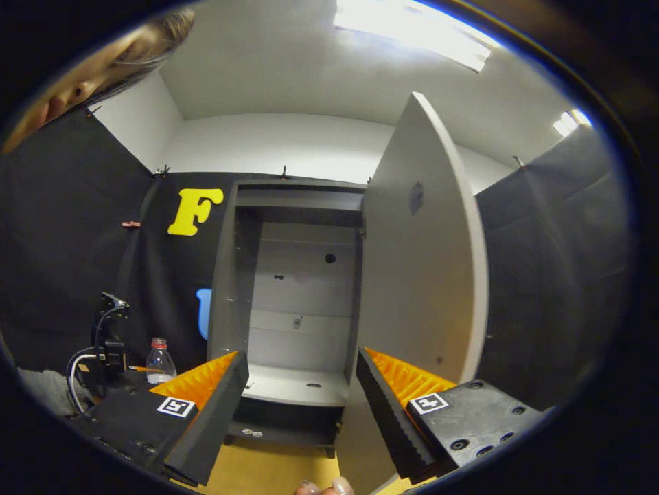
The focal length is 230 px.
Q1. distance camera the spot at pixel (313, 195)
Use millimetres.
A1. Roughly 547 millimetres.

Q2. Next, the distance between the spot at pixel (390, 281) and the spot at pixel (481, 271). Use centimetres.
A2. 18.0 centimetres

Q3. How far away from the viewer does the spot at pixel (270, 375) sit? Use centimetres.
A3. 54.3 centimetres.

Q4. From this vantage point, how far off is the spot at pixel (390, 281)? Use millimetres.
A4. Somewhere near 317 millimetres.

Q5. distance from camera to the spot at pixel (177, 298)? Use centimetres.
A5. It's about 76.6 centimetres away.

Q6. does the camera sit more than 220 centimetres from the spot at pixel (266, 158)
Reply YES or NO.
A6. NO.

